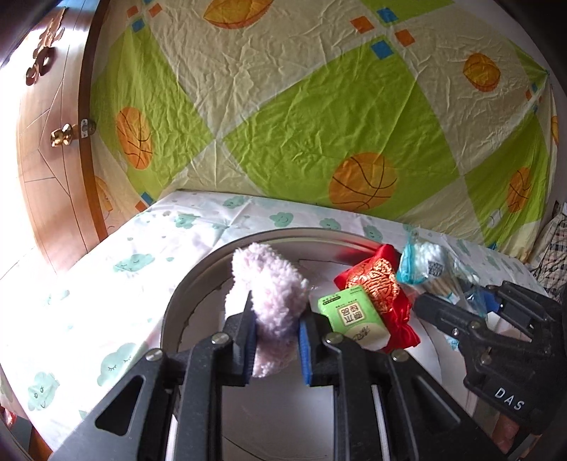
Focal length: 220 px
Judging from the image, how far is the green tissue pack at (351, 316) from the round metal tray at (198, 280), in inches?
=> 5.6 inches
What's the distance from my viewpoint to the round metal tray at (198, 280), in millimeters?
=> 189 millimeters
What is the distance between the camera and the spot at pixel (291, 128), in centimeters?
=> 37.1 centimeters
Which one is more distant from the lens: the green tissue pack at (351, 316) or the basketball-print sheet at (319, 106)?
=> the basketball-print sheet
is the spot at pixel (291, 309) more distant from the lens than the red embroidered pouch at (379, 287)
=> no
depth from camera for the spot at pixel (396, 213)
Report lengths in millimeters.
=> 454 millimeters
